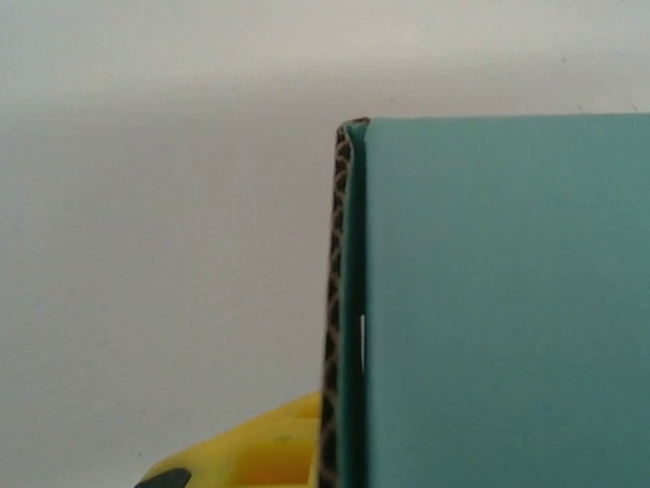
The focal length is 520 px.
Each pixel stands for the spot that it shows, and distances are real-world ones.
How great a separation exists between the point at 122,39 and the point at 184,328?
0.140 metres

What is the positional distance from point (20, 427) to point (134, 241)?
7.1cm

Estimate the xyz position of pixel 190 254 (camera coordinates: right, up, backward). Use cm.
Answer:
(-5.2, -0.4, -20.8)

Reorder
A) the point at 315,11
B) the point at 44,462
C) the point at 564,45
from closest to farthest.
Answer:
the point at 44,462, the point at 315,11, the point at 564,45

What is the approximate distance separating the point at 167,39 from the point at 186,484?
9.11 inches

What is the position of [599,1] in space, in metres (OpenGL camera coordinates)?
(0.201, 0.177, -0.358)

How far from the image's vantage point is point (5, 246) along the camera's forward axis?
193 millimetres

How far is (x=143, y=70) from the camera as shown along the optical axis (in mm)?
237

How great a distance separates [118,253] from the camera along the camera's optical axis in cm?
20.1

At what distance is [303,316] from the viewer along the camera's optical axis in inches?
8.22

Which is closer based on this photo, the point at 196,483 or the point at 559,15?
the point at 196,483

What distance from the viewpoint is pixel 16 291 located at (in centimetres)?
18.7

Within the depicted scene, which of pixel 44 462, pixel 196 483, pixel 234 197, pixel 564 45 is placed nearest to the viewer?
pixel 196 483

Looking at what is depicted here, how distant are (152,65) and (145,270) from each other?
0.100 m

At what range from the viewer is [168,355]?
19.1 centimetres

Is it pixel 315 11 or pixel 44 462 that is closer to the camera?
pixel 44 462

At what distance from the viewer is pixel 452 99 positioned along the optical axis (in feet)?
0.914

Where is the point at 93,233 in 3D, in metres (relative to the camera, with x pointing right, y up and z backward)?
(-0.088, 0.004, -0.202)

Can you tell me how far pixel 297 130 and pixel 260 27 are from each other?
0.066m

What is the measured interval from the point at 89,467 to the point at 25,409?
0.028 m

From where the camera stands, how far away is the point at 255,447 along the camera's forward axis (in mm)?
71

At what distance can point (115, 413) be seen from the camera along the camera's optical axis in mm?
180
